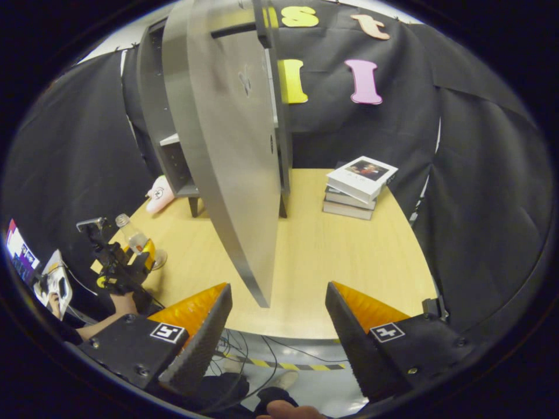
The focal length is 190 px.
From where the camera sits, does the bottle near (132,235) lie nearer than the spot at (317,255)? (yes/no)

Yes

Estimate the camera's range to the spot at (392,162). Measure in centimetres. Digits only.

76.1

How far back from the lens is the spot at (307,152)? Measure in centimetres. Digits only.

82.1

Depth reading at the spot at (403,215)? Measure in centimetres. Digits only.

50.2

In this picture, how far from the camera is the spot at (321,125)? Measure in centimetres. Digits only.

73.0

